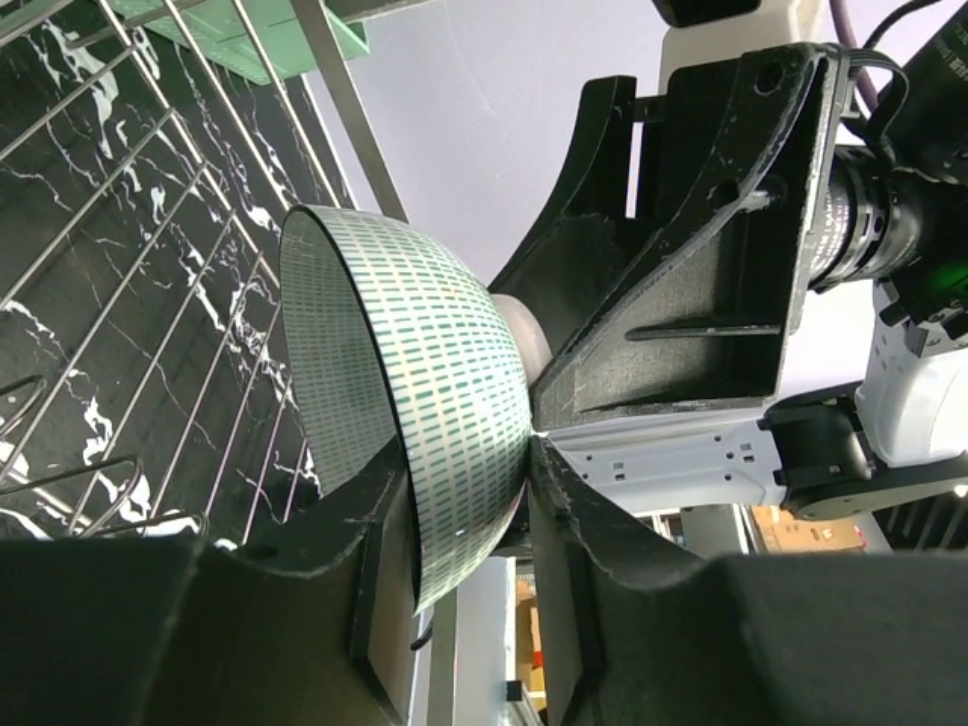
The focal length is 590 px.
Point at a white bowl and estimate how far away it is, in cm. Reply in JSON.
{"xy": [384, 310], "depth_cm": 11.8}
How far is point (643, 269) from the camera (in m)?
0.162
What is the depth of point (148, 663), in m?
0.037
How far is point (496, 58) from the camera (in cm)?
59.6
